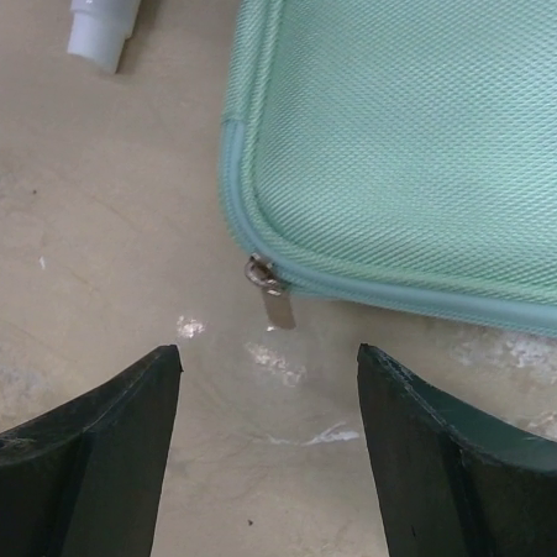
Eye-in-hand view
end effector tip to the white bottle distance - 20 cm
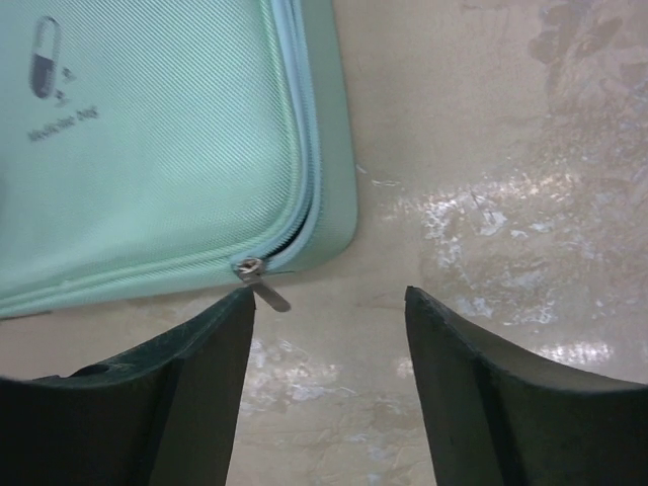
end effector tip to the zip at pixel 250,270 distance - 5 cm
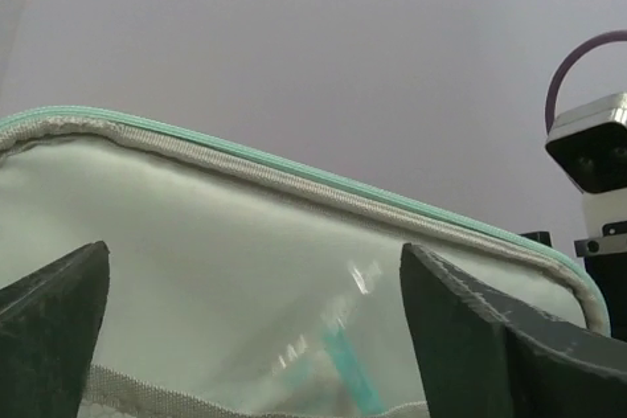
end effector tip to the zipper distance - 10 cm
